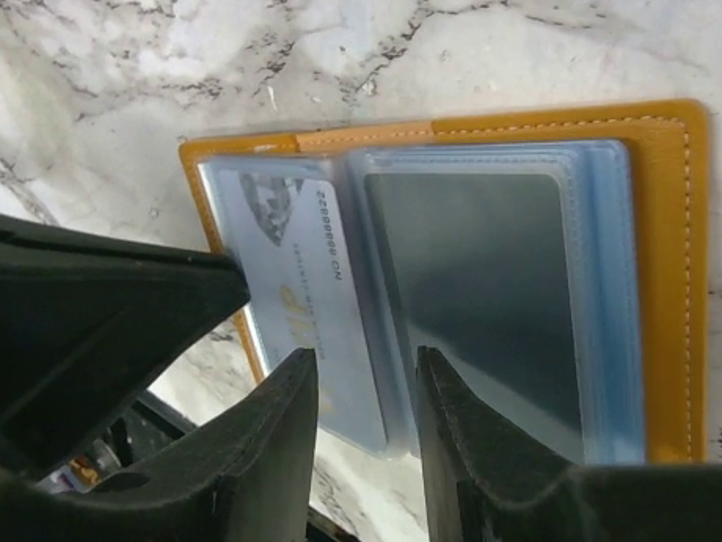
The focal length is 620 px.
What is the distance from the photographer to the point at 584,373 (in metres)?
0.134

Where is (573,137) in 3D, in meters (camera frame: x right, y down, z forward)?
(0.043, -0.027, 0.123)

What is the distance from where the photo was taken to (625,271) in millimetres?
120

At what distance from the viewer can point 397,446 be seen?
0.624 ft

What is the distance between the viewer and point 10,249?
0.534ft

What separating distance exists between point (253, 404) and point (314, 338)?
0.084m

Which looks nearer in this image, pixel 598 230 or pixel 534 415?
pixel 598 230

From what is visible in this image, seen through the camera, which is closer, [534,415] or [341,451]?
[534,415]

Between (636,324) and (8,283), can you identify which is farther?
(8,283)

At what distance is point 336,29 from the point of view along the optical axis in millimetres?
153

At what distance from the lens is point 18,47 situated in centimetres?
26.3

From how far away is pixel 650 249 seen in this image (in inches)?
4.72

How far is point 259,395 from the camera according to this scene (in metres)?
0.110

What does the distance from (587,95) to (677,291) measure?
4.3 centimetres

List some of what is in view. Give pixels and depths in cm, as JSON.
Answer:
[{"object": "VIP card", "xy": [300, 305], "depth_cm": 18.6}, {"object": "holder", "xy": [661, 275], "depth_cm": 12.1}]

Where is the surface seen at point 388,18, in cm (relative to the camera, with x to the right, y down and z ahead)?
(0.6, -5.8, 14.2)

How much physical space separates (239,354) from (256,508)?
0.177m

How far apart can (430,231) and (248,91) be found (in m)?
0.075
